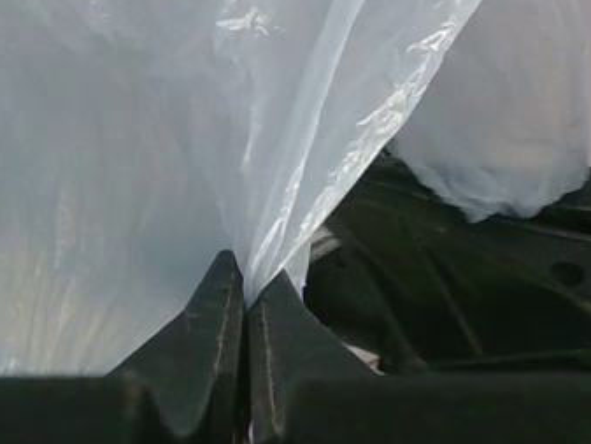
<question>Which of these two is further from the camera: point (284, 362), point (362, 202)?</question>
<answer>point (362, 202)</answer>
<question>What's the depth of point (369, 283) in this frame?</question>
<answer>9.4 inches</answer>
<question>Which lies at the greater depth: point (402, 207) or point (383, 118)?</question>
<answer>point (402, 207)</answer>
